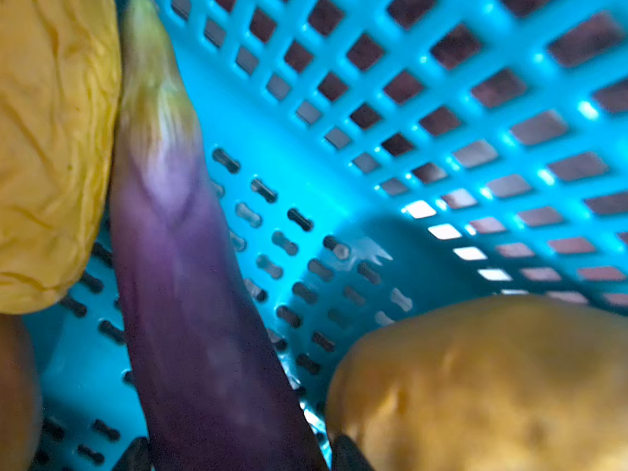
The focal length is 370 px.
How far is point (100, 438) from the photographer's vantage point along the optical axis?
4.26 inches

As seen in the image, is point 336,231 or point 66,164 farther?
point 336,231

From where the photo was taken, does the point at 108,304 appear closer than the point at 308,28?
No

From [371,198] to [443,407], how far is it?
59 millimetres

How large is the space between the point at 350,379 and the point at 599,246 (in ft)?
0.210

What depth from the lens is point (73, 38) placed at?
6.3 cm

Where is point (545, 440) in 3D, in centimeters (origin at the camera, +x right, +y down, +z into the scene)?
(4.6, 4.0, 8.6)

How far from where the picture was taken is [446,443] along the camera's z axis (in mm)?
92

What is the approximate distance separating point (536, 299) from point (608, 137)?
0.045m

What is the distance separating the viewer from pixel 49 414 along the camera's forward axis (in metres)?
0.103

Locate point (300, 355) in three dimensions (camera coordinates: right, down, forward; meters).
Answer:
(-0.006, 0.039, 0.129)

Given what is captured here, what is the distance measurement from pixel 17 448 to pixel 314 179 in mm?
108

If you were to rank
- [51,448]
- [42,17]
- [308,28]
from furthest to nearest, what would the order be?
1. [51,448]
2. [308,28]
3. [42,17]

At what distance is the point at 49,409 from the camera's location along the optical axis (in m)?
0.103

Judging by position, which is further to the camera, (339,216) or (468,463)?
(339,216)

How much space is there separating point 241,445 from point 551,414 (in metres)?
0.064

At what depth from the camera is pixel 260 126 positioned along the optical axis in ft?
0.384

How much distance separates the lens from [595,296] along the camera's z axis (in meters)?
0.112

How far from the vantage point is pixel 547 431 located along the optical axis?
0.283ft

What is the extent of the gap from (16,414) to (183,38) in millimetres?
103

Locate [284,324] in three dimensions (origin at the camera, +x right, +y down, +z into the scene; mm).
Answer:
(-11, 28, 125)

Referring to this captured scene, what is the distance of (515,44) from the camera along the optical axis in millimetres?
68

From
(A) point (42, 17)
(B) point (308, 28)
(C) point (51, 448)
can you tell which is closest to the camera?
(A) point (42, 17)
